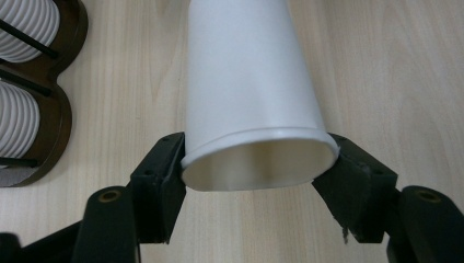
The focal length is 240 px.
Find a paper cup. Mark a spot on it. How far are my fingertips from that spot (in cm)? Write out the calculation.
Where the fingertips would meet: at (252, 147), depth ~ 11.4 cm
Paper cup: at (252, 136), depth ~ 6.2 cm
Ahead = object depth - fingertip depth = 6.2 - 11.4 = -5.2 cm
Right of the fingertips ~ -0.4 cm
Down from the fingertips ~ -0.6 cm
Straight-line distance = sqrt(ahead**2 + right**2 + down**2) = sqrt((-5.2)**2 + (-0.4)**2 + (-0.6)**2) = 5.2 cm
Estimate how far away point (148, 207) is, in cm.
6.8
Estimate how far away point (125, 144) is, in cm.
20.4
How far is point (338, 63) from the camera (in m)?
0.19
